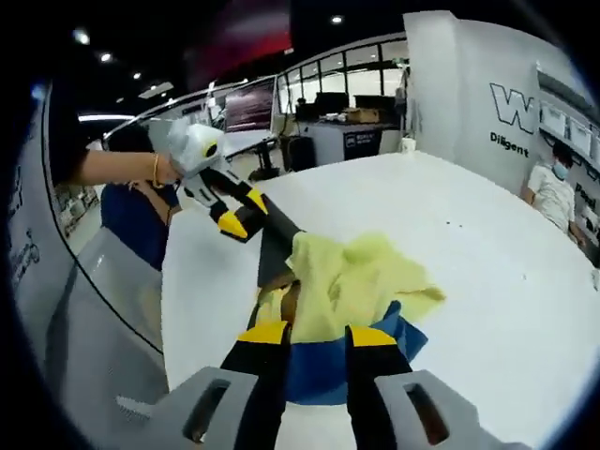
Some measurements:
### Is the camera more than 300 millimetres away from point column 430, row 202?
Yep.

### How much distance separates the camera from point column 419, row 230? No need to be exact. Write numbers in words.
Three hundred sixty-nine millimetres.

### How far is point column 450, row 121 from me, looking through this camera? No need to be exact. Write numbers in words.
One thousand six hundred fifteen millimetres.

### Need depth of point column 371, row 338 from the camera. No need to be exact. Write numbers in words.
Eighty-four millimetres.

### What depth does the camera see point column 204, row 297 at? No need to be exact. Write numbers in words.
Two hundred seventy-six millimetres.

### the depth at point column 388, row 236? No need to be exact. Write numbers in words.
Three hundred sixty-one millimetres.

